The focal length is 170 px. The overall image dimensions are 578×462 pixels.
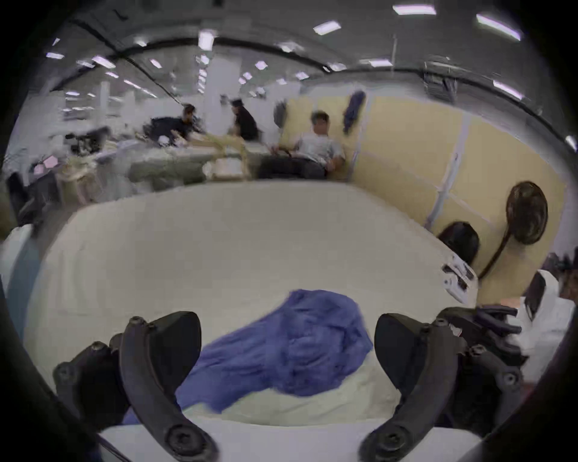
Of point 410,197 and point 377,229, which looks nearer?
point 377,229

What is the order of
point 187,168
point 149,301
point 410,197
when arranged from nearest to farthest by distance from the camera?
point 149,301 < point 410,197 < point 187,168

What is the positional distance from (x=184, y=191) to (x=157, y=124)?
23.509ft

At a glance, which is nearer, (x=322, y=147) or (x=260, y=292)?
(x=260, y=292)

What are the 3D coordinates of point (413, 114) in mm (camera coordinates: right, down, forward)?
(1054, -995, 965)

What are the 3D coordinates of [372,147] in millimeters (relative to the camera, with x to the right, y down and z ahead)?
(820, -834, 1429)

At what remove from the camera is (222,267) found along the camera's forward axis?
1.434 feet

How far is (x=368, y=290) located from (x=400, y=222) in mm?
669

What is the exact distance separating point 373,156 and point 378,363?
1.69m

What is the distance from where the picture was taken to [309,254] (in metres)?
0.54

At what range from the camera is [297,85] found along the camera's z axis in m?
2.52

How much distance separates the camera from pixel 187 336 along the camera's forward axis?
0.258 feet

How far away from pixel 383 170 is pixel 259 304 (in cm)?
156.8

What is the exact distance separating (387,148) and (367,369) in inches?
64.89

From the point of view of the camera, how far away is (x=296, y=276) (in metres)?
0.46

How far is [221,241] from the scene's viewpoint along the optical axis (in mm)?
521

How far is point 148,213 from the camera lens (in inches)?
22.40

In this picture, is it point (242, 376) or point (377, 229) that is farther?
point (377, 229)

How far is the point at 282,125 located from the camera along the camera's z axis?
2.78 m

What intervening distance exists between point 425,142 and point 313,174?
1.00 m

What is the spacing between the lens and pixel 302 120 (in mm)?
2317

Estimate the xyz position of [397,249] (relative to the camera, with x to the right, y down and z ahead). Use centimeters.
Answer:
(46.3, 7.5, 64.0)

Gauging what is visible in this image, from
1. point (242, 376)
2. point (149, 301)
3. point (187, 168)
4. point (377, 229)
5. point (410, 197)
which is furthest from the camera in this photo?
point (187, 168)
